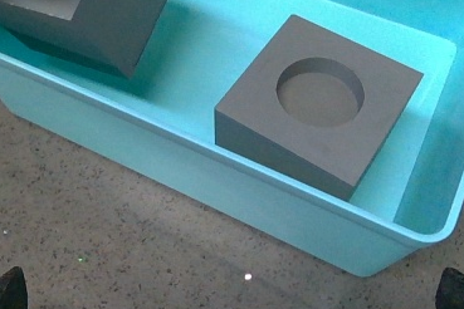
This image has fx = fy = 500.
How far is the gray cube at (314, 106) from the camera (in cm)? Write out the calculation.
Real size ≈ 8.9 cm
Opposite edges: (243, 74), (385, 138)
Size in the image = √((385 − 243)² + (138 − 74)²) = 156 px
Depth = focal length × real size / size in the image = 500 × 8.9 / 156 = 28.5 cm
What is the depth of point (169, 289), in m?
0.325
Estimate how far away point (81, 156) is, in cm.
37.6
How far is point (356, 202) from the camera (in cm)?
34.6
